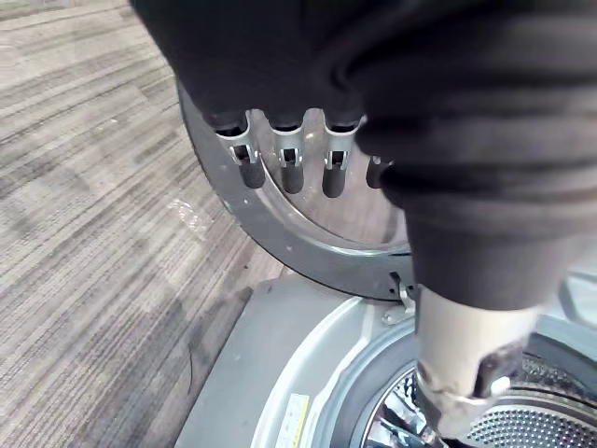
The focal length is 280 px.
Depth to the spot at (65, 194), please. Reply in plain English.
42.1 centimeters from the camera.
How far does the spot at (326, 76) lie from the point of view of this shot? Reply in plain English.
The spot at (326, 76) sits about 6.8 centimeters away.
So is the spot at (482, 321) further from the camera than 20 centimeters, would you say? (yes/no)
no
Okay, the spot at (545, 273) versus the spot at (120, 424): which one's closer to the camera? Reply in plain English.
Closer: the spot at (545, 273)
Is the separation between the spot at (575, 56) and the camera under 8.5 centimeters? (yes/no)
yes
